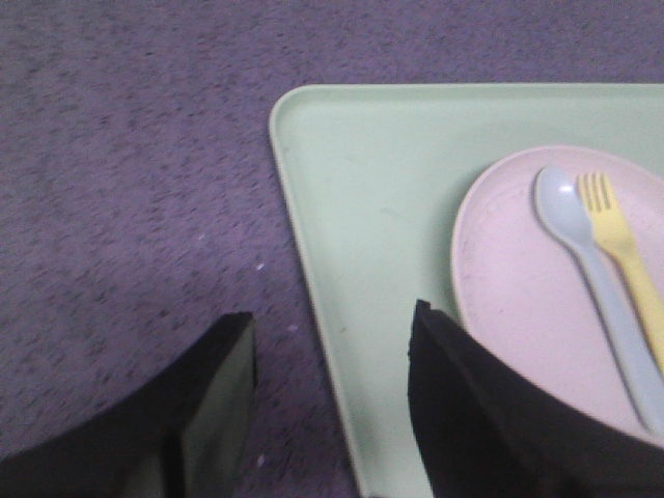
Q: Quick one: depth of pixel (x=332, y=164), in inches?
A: 11.7 in
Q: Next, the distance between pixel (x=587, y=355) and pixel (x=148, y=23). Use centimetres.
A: 31.8 cm
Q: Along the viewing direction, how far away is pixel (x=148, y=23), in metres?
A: 0.313 m
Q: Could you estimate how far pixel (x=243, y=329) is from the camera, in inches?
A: 4.2 in
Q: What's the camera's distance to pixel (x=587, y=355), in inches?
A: 10.9 in
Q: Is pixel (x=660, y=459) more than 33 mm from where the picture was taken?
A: Yes
